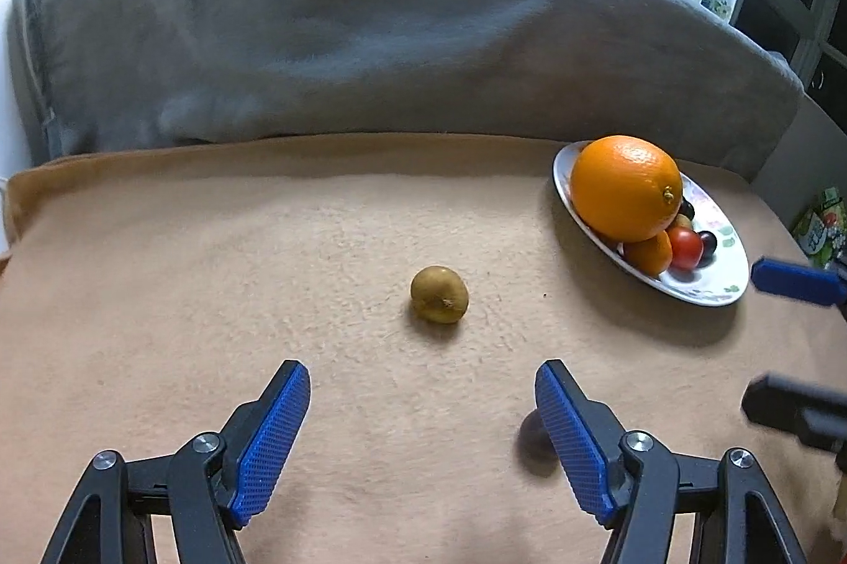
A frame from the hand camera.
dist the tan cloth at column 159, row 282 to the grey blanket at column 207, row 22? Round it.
about 0.16 metres

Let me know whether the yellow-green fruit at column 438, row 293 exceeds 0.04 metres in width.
no

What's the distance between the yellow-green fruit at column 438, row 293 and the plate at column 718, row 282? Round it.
about 0.21 metres

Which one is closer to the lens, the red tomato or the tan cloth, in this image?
the tan cloth

